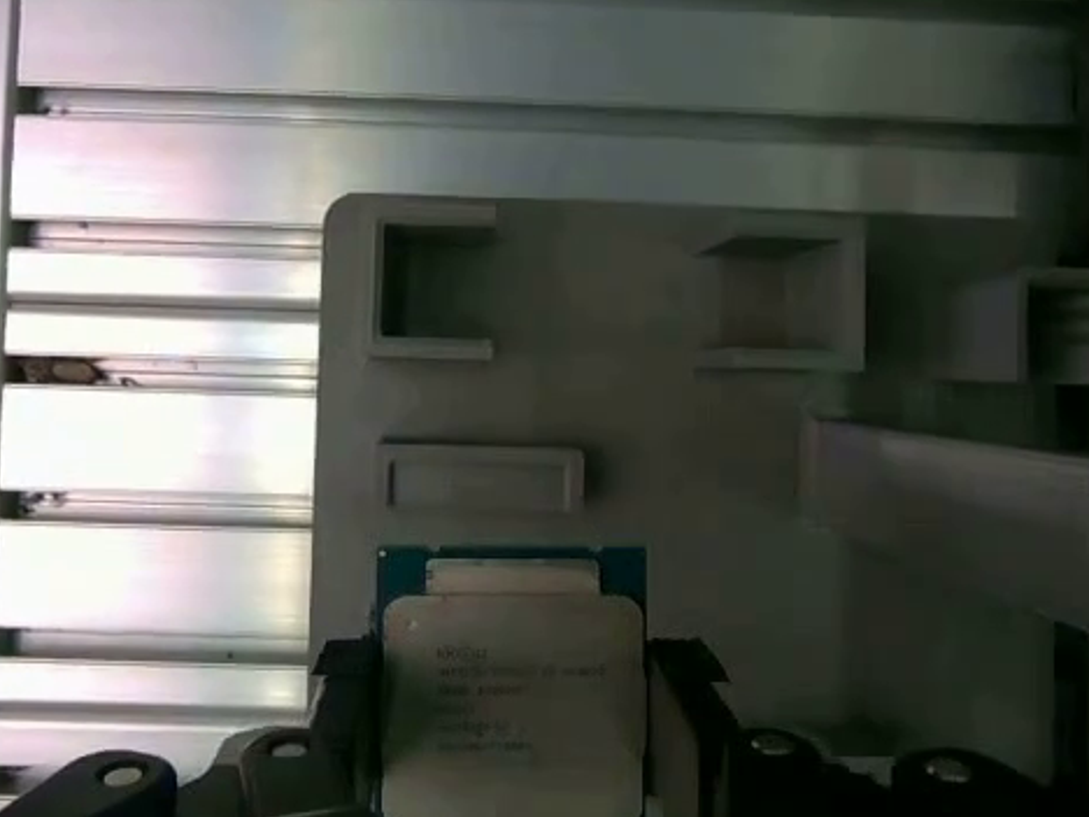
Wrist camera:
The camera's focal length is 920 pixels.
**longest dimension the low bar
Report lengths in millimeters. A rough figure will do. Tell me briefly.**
Somewhere around 55 mm.

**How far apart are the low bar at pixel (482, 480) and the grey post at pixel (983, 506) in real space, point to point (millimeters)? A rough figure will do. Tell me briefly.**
Straight line: 122 mm.

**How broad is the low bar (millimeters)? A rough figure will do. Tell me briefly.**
18 mm, roughly.

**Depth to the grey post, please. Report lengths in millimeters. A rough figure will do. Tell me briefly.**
Its depth is about 179 mm.

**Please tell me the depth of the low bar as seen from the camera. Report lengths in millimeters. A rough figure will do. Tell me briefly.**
That's 254 mm.

